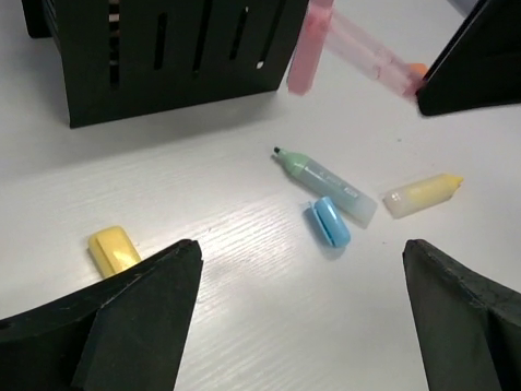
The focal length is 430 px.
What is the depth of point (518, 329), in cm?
7.1
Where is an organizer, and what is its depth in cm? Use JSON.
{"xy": [163, 20], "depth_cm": 28.3}
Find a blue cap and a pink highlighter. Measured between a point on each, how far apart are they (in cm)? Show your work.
Blue cap: pixel (330, 222), depth: about 34.2 cm
Pink highlighter: pixel (328, 30), depth: about 19.8 cm
Difference in the image plane: about 9.7 cm
Depth difference = 34.2 - 19.8 = 14.4 cm
Distance = sqrt(difference in the image plane^2 + depth difference^2) = sqrt(9.7^2 + 14.4^2) = 17.4 cm
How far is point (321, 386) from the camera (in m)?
0.286
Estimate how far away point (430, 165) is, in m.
0.448
